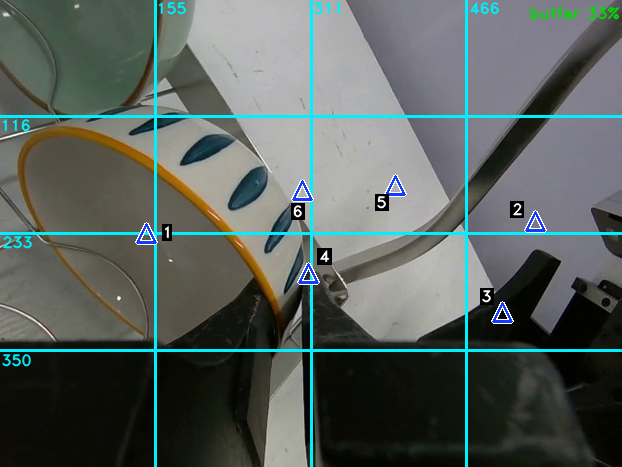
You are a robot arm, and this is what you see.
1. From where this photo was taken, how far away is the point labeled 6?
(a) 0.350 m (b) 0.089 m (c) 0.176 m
a
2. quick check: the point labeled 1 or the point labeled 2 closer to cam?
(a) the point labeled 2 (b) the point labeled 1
b
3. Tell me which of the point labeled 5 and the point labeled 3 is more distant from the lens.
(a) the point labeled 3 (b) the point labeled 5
b
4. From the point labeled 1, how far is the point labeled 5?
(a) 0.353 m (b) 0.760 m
a
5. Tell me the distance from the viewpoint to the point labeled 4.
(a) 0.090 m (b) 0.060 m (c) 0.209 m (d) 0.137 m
d
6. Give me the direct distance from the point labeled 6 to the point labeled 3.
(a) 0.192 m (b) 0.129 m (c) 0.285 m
a
